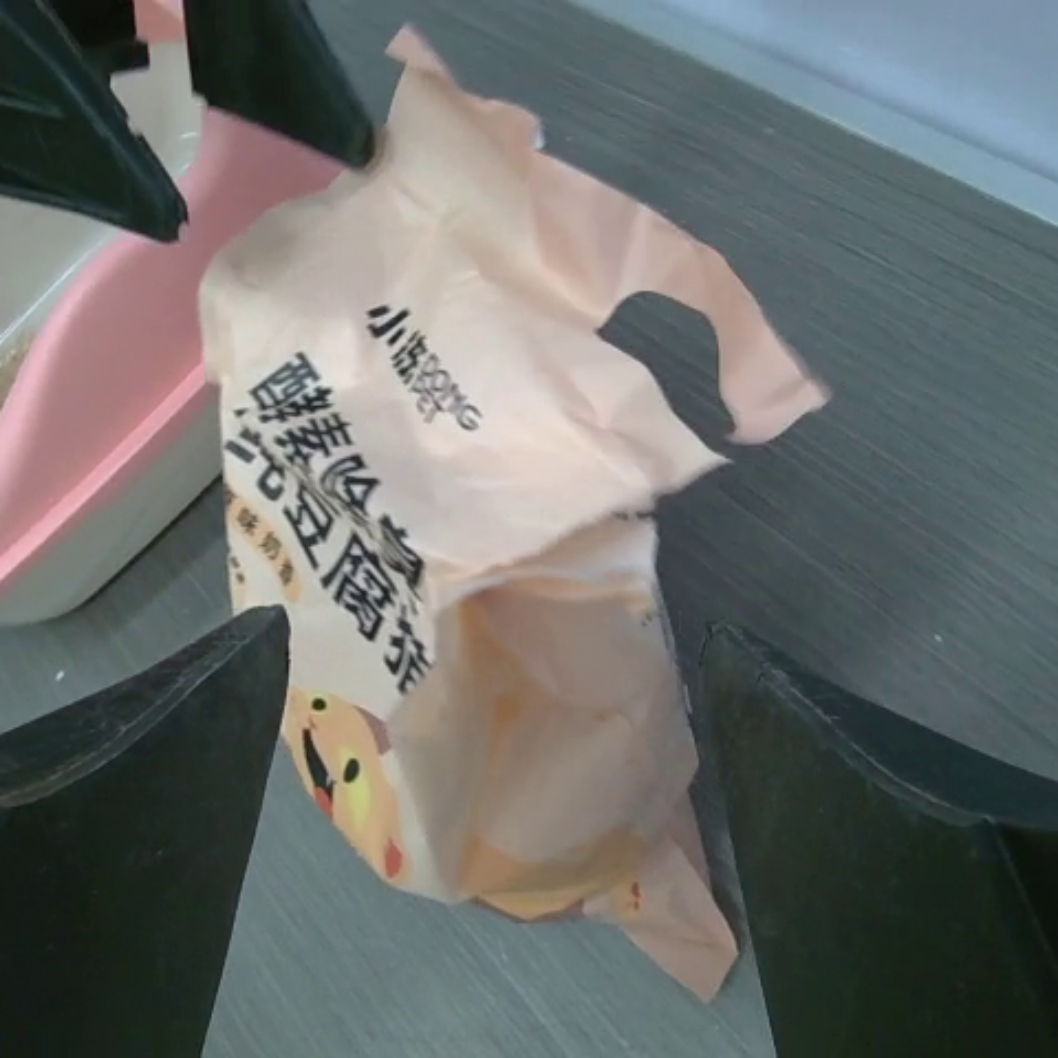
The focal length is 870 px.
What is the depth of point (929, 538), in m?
0.367
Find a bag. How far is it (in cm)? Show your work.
Location: (448, 461)
Opposite edges: (425, 895), (542, 155)
Size in the image = √((542 − 425)² + (895 − 155)²) = 749 px
Actual size ≈ 20.5 cm
Depth = focal length × actual size ÷ size in the image = 870 × 20.5 ÷ 749 = 23.8 cm
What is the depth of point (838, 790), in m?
0.089
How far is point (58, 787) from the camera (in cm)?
7.5
